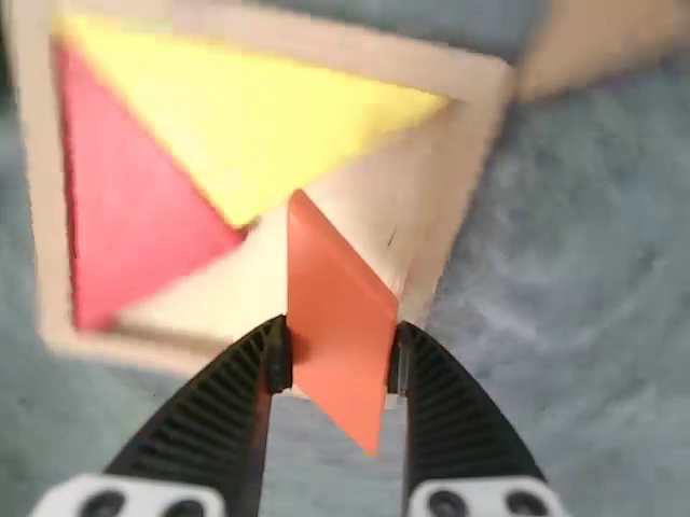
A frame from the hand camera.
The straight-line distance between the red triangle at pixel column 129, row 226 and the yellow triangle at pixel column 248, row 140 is 5 centimetres.
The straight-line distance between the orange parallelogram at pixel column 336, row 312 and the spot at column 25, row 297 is 12 centimetres.
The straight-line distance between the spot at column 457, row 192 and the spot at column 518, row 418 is 11 centimetres.
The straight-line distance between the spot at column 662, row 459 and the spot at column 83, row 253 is 24 centimetres.
